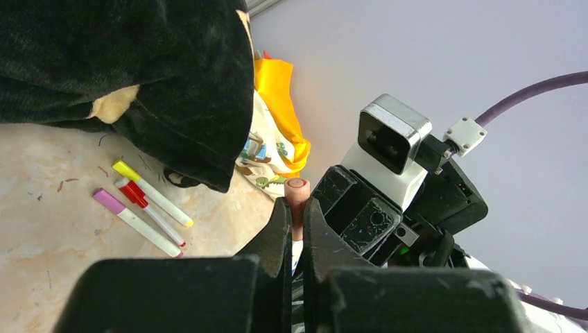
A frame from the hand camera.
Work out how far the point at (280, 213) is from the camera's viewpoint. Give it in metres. 0.118 m
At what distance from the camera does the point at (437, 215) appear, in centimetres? 26.3 cm
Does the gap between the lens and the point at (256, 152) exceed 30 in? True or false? false
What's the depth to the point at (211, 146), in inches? 13.0 in
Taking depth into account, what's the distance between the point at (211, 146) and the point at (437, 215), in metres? 0.238 m
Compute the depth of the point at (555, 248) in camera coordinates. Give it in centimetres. 57.5 cm
